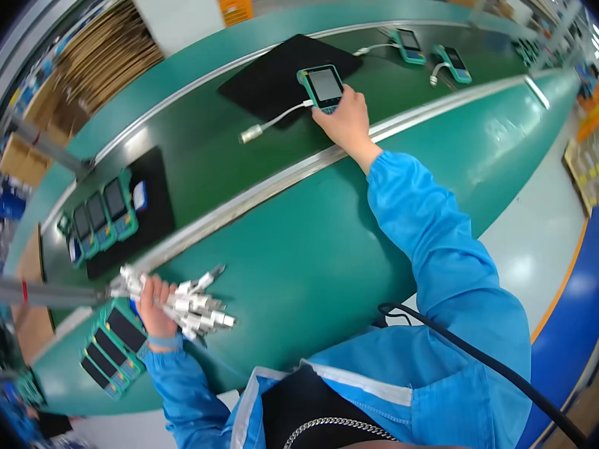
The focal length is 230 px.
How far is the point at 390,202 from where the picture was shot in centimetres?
35.7

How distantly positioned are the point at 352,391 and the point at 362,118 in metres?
0.432

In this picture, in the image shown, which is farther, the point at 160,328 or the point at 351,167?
the point at 351,167

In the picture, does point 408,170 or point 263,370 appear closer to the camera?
point 263,370

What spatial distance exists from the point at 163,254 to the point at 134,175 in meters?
0.235

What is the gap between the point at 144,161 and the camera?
485mm

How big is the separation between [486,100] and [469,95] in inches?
2.75

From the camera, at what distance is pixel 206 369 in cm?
35.7

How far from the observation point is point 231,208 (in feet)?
1.426

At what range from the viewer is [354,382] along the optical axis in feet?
0.626

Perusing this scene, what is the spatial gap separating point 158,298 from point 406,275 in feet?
1.506

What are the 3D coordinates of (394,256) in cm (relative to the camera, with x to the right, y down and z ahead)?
(17.2, 5.8, 39.2)

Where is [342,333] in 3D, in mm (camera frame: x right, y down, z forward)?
(77, 197, 379)

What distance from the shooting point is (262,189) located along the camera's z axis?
1.449 feet

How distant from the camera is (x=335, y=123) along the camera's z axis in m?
0.391

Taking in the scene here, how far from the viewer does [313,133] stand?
497mm

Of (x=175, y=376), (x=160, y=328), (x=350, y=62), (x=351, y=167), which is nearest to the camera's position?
(x=175, y=376)

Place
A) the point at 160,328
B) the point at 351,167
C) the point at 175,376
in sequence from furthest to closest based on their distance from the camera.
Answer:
the point at 351,167, the point at 160,328, the point at 175,376

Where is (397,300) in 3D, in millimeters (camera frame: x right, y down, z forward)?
(179, 140, 381)

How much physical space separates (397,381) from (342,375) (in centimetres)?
6.1

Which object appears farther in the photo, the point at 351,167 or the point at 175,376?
the point at 351,167

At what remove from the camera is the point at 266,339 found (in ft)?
1.238

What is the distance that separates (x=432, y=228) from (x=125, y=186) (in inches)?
25.47
